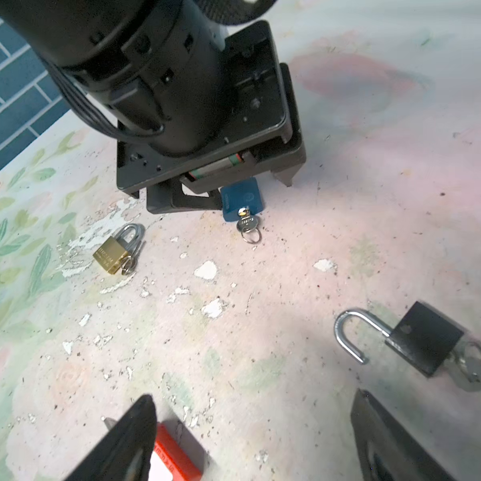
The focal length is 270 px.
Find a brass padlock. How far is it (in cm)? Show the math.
Pixel: (116, 253)
Opposite edges: (105, 269), (144, 230)
Span in the image = √((144 − 105)² + (269 − 230)²) = 55 px
True span ≈ 5.3 cm
Distance = focal length × true span / span in the image = 270 × 5.3 / 55 = 26.0 cm
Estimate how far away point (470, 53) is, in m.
0.275
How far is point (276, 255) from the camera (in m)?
0.228
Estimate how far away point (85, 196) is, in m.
0.356
